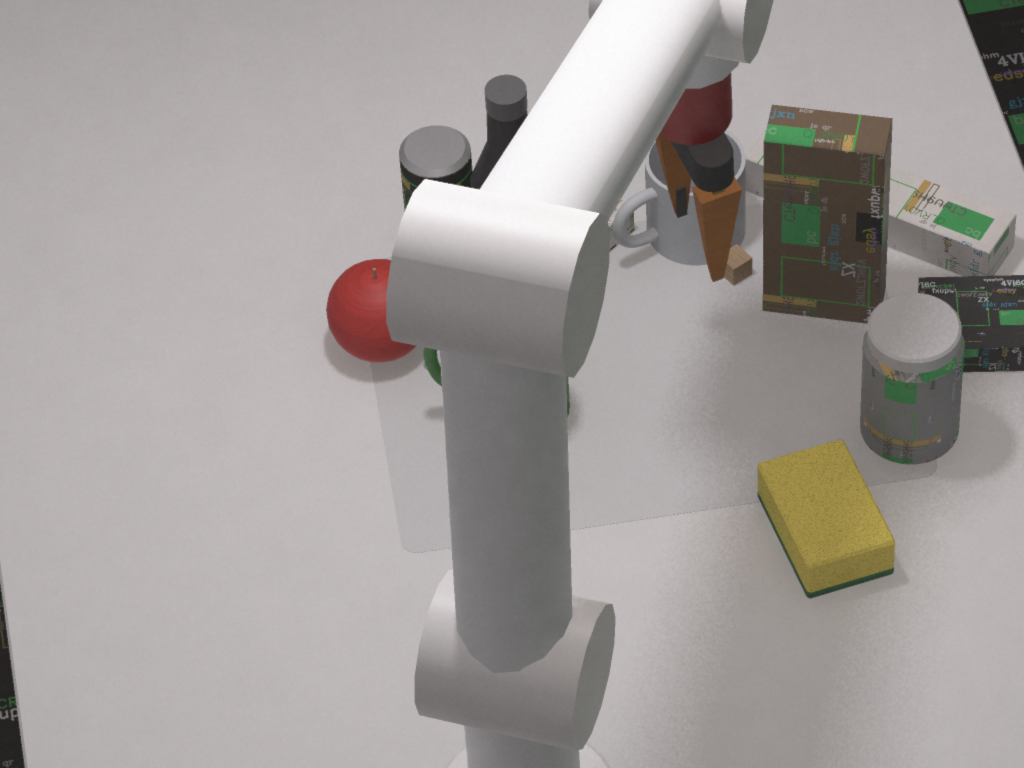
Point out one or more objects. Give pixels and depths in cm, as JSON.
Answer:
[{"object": "jar", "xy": [912, 379], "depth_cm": 273.0}, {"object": "sponge", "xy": [825, 518], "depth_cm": 273.0}]

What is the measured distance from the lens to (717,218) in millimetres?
2697

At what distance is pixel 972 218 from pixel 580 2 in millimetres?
410

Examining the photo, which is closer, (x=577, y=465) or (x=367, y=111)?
(x=577, y=465)

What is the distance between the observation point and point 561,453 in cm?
230.8

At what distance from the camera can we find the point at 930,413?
275.8 cm

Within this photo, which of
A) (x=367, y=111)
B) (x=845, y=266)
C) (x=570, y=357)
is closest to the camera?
(x=570, y=357)

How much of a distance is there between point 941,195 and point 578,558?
0.42 meters

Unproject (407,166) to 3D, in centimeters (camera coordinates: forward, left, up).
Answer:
(284.2, 7.7, 16.0)

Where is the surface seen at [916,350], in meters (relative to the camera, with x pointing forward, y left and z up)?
(2.723, -0.284, 0.024)

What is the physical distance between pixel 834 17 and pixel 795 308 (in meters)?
0.32

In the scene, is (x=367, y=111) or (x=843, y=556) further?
(x=367, y=111)

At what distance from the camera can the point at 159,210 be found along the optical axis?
300.6 centimetres

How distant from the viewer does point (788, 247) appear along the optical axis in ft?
9.35

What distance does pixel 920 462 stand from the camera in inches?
110.16

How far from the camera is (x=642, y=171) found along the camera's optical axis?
9.873 feet

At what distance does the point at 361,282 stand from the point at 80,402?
230mm

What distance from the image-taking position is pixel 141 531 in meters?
2.80
